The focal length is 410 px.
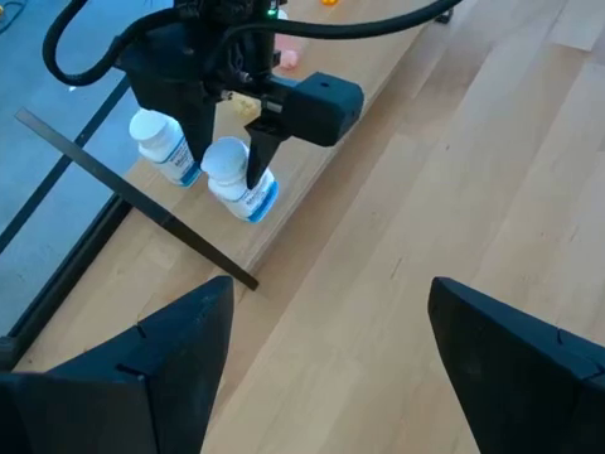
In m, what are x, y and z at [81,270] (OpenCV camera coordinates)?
(-0.264, 0.052, 0.476)

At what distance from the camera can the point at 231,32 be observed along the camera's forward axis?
25.2cm

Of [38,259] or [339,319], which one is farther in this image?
[38,259]

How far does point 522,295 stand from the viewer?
1.197 feet

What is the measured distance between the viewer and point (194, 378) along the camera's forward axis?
0.267 feet

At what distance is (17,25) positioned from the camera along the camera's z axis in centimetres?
219.6

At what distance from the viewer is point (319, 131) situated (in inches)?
11.10

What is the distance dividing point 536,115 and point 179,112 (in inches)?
14.24

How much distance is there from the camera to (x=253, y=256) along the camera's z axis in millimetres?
392

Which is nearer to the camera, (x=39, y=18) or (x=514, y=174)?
(x=514, y=174)

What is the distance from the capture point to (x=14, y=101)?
1980 mm

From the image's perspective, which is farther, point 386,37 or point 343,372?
point 386,37

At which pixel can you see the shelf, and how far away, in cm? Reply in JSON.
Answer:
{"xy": [301, 164], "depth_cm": 41.8}

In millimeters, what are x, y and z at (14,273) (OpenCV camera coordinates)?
(-1121, 179, 1542)

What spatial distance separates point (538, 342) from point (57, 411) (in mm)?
72

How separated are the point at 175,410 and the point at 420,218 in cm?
37.2

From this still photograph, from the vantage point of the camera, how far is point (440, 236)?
0.403 m

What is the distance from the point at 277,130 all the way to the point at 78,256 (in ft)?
1.049
